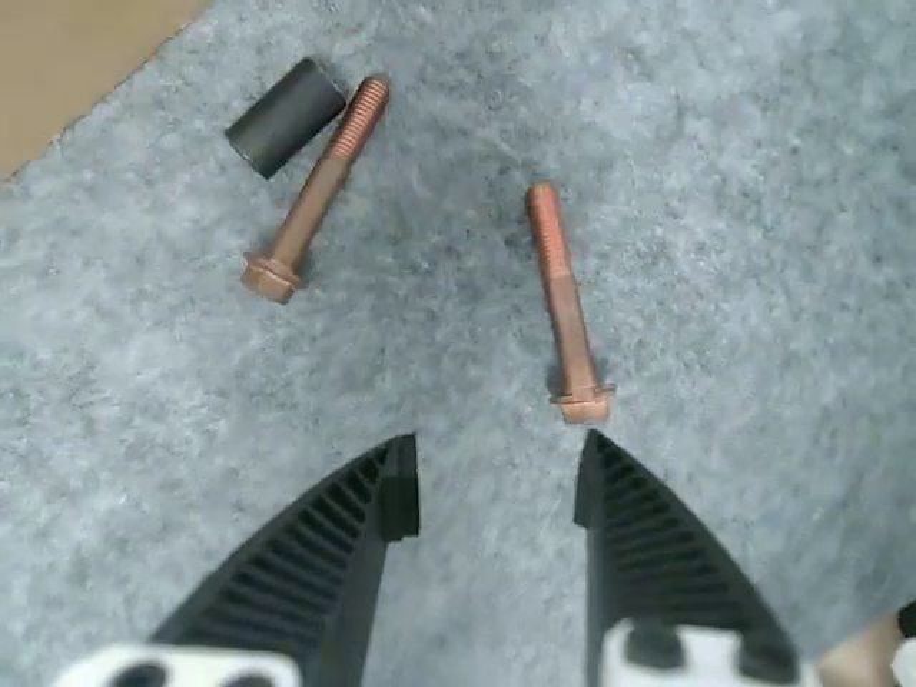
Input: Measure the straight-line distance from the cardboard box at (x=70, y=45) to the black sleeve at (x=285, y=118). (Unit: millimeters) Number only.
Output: 58
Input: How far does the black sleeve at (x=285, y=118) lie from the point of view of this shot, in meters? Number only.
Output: 0.188
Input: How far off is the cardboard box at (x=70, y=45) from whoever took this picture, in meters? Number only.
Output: 0.174
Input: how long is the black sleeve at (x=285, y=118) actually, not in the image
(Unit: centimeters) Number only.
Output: 3.4
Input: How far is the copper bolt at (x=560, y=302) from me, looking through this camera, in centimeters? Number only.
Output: 20.1
